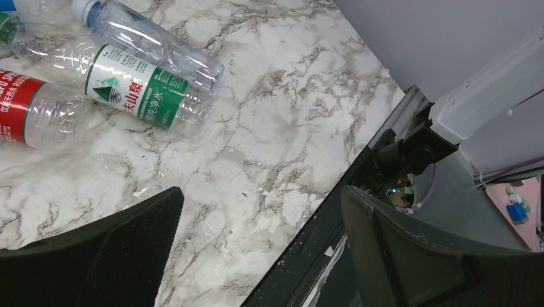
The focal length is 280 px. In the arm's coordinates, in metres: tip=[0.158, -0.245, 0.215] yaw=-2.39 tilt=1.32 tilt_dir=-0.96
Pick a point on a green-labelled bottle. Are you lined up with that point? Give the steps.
Green-labelled bottle: at (136, 92)
Going straight down, the gripper lands at: (178, 237)
Gap right in the image: about -0.073 m
Gap up in the image: about 0.138 m
Image right, in the arm's axes = (cos(yaw), sin(yaw)) = (cos(-2.39), sin(-2.39)) = (-0.731, -0.683)
Image up, in the arm's axes = (-sin(yaw), cos(yaw)) = (0.683, -0.731)
Move = gap right * image right + gap up * image up = -0.073 * (-0.731, -0.683) + 0.138 * (0.683, -0.731) = (0.148, -0.051) m
Goal = tip + move = (0.158, -0.245) + (0.148, -0.051) = (0.306, -0.296) m
Length of the move = sqrt(0.148^2 + (-0.051)^2) = 0.157 m
Lined up (within 0.02 m)? 0.157 >= 0.02, so no
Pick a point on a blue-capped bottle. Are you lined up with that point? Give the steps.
Blue-capped bottle: at (150, 41)
Going straight down, the gripper lands at: (178, 237)
Gap right in the image: about -0.071 m
Gap up in the image: about 0.232 m
Image right, in the arm's axes = (cos(yaw), sin(yaw)) = (cos(-2.39), sin(-2.39)) = (-0.731, -0.683)
Image up, in the arm's axes = (-sin(yaw), cos(yaw)) = (0.683, -0.731)
Move = gap right * image right + gap up * image up = -0.071 * (-0.731, -0.683) + 0.232 * (0.683, -0.731) = (0.210, -0.121) m
Goal = tip + move = (0.158, -0.245) + (0.210, -0.121) = (0.368, -0.366) m
Length of the move = sqrt(0.210^2 + (-0.121)^2) = 0.242 m
Lined up (within 0.02 m)? 0.242 >= 0.02, so no
